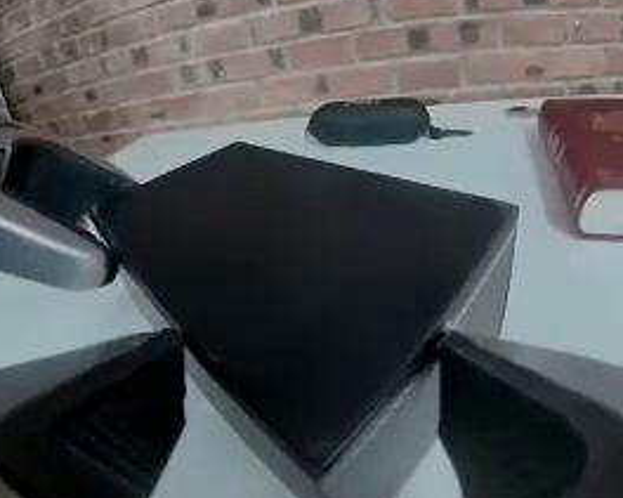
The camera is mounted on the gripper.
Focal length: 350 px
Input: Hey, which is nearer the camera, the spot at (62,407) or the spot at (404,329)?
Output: spot at (62,407)
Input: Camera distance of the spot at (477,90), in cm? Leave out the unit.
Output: 52.1
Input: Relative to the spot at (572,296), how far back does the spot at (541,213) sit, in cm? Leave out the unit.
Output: 6.8
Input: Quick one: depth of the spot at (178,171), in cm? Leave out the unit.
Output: 22.3
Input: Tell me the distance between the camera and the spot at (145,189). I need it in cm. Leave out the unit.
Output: 21.1
